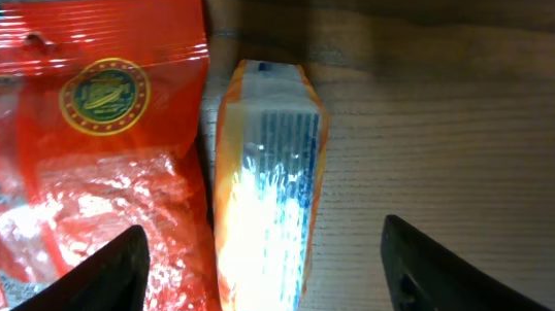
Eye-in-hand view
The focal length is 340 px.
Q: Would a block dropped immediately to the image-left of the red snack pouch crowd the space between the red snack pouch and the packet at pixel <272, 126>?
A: no
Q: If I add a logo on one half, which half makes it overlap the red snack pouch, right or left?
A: left
